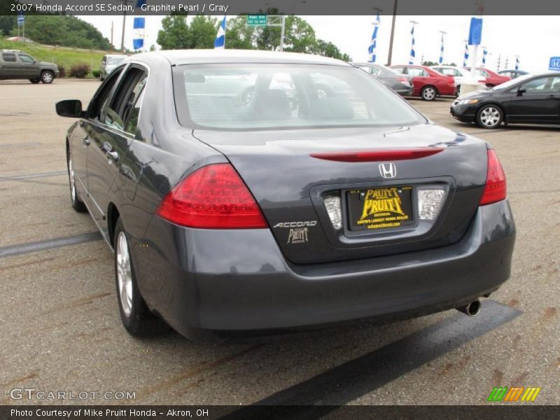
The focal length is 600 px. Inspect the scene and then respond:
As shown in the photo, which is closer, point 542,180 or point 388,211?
point 388,211

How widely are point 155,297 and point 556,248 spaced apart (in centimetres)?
373

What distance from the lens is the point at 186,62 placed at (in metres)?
3.57

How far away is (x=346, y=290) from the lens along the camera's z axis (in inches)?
102

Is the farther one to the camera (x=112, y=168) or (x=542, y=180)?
(x=542, y=180)

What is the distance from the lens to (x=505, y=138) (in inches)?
518

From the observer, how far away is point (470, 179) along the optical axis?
2885mm

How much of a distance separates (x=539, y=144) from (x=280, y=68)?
10.0 meters

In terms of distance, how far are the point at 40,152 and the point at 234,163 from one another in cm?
828

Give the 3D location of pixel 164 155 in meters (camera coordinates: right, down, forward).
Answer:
(-0.55, -0.26, 2.85)

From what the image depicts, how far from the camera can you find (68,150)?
6.17 metres

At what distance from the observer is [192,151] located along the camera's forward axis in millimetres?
2684

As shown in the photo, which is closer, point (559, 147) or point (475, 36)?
point (559, 147)

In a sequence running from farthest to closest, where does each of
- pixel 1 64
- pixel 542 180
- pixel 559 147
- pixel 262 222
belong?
1. pixel 1 64
2. pixel 559 147
3. pixel 542 180
4. pixel 262 222

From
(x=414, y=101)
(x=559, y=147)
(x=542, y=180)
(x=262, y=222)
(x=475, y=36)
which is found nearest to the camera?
(x=262, y=222)

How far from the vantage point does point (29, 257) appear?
4684 millimetres

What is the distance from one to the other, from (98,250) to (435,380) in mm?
2970

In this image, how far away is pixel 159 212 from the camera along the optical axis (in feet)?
8.81

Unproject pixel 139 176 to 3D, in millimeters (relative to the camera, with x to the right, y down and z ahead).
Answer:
(-697, -169, 3000)

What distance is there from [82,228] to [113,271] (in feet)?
4.26

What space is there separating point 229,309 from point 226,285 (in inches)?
4.1

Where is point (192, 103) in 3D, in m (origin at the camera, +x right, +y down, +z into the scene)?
(-0.47, -0.56, 3.21)

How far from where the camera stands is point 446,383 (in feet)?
9.71
